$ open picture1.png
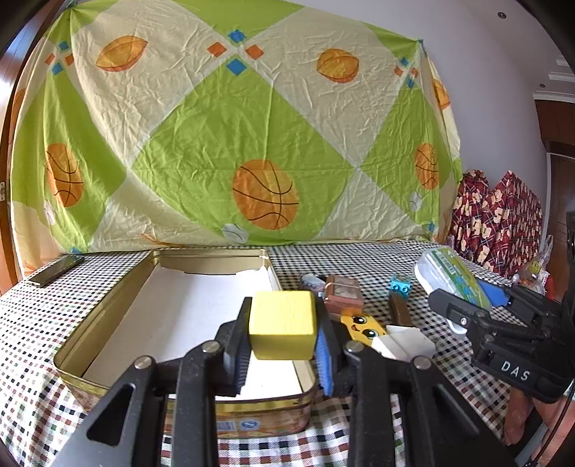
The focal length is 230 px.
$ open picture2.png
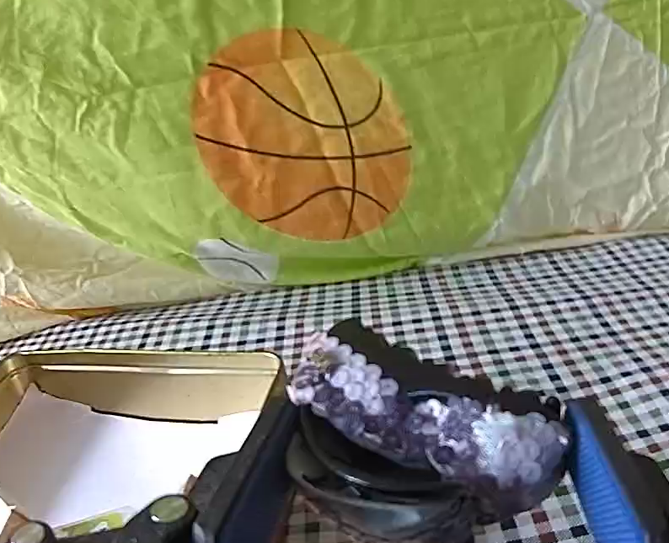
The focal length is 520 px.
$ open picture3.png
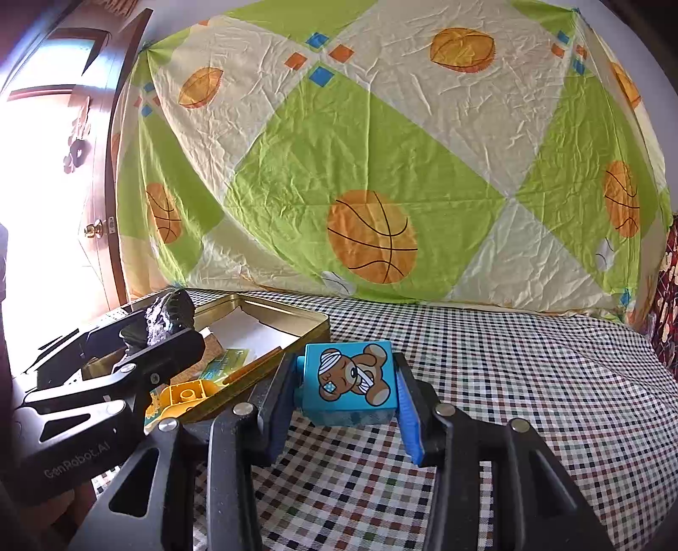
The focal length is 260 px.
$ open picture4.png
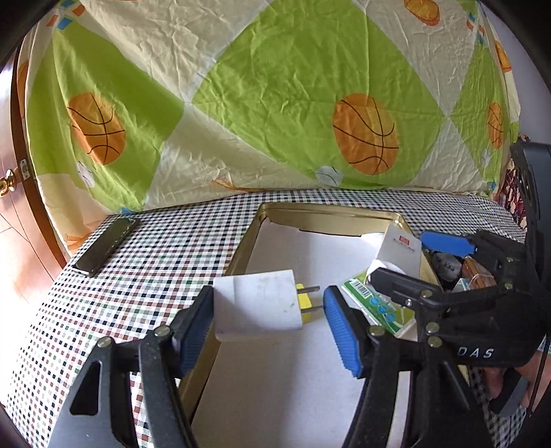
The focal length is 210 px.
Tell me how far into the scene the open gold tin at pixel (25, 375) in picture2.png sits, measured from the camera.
11.2 inches.

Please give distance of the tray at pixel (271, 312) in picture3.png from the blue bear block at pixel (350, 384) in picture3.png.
About 11.8 inches apart.

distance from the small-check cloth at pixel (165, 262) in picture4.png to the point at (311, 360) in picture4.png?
Close to 8.7 inches.

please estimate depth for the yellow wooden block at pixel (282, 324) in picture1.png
Depth: 3.6 inches.

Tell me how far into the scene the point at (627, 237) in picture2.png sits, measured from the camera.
Its depth is about 16.5 inches.

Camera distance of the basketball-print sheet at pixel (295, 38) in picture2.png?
Around 12.9 inches.

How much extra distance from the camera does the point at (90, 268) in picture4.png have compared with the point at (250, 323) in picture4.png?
I'd say 5.5 inches.

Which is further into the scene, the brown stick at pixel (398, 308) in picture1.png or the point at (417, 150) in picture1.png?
Probably the point at (417, 150) in picture1.png.

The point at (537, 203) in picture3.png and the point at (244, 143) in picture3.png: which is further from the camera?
The point at (244, 143) in picture3.png, by depth.

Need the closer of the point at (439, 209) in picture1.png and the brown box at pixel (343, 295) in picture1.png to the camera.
The brown box at pixel (343, 295) in picture1.png is closer.

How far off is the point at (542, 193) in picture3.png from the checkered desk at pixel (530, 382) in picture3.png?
That's roughly 12.3 inches.

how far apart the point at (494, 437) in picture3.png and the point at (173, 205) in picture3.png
Straight line: 27.1 inches.

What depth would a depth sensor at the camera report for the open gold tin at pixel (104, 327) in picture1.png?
About 6.3 inches from the camera.

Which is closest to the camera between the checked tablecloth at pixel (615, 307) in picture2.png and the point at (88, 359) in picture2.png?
Looks like the point at (88, 359) in picture2.png.

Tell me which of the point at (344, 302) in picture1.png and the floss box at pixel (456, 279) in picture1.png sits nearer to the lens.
The floss box at pixel (456, 279) in picture1.png is closest.

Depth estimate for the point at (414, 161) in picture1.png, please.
Its depth is about 24.2 inches.

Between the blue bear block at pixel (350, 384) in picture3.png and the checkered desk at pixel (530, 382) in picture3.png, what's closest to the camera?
Closer: the blue bear block

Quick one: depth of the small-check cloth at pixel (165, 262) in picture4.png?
I'd estimate 10.3 inches.

